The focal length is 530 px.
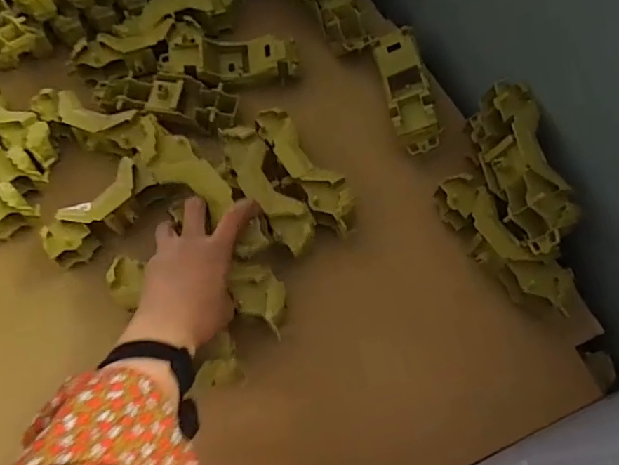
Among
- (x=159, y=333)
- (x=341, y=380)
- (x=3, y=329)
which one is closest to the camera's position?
(x=159, y=333)

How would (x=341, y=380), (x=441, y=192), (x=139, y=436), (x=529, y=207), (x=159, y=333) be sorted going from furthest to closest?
(x=341, y=380), (x=441, y=192), (x=529, y=207), (x=159, y=333), (x=139, y=436)

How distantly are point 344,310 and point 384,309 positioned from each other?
4.9 cm

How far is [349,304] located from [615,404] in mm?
290

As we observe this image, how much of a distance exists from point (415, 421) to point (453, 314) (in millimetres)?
128

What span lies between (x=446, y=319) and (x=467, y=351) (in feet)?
0.135

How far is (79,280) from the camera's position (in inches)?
23.36

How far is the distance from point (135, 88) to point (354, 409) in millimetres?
468

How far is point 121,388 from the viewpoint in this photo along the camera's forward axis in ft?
1.139

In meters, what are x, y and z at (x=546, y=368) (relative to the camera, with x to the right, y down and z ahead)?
(0.242, 0.138, 0.553)

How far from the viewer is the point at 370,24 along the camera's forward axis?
70.8cm

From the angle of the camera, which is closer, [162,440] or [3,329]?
[162,440]

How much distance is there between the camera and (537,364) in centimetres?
55.8

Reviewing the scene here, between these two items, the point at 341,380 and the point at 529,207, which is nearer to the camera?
the point at 529,207

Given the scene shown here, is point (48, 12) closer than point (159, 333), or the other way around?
point (159, 333)

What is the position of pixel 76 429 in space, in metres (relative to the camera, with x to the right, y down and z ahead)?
(-0.137, 0.116, 0.314)

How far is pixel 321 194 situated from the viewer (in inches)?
22.20

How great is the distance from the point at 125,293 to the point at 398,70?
0.405 m

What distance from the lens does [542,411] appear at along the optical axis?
55.1cm

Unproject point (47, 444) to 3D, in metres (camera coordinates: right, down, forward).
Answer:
(-0.149, 0.120, 0.303)

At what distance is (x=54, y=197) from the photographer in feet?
1.977

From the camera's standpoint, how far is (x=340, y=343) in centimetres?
65.7

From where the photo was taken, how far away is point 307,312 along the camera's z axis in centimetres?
66.9
